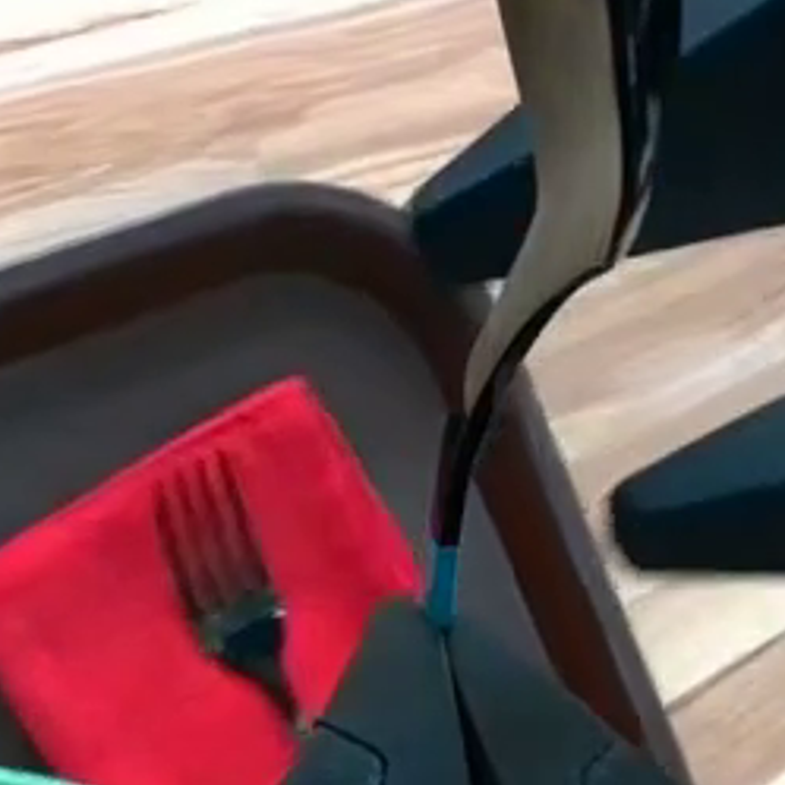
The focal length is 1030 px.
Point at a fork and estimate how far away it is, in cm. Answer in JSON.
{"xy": [231, 606], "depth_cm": 28.8}
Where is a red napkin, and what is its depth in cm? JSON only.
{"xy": [156, 726], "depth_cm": 27.9}
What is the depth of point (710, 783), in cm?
34.8
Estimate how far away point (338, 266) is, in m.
0.309
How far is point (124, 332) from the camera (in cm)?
28.8
